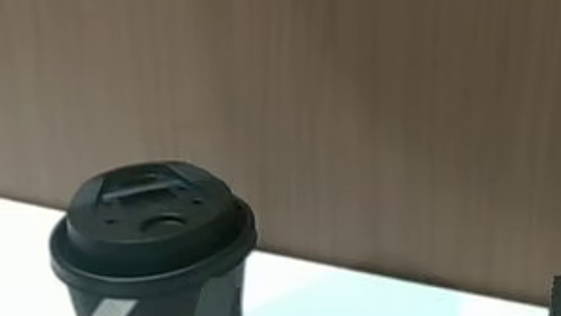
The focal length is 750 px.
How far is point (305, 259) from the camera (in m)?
0.493
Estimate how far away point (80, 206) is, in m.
0.326
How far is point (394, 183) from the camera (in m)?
0.451
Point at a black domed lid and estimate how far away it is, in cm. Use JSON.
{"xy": [145, 219], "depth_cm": 31.9}
